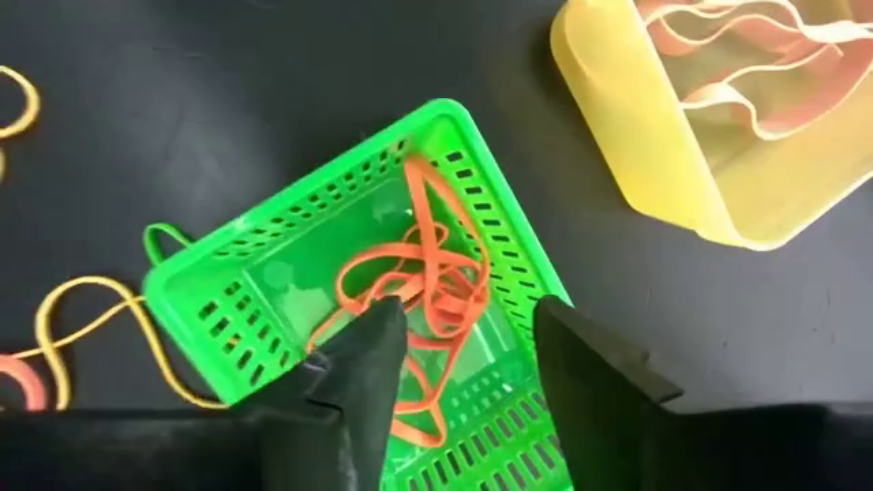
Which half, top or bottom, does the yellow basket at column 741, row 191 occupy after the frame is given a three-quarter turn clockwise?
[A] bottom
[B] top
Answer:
B
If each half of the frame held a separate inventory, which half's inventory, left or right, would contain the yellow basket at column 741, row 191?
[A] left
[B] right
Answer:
B
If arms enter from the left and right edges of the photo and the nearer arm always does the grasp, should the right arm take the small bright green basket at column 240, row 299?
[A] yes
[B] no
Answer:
B
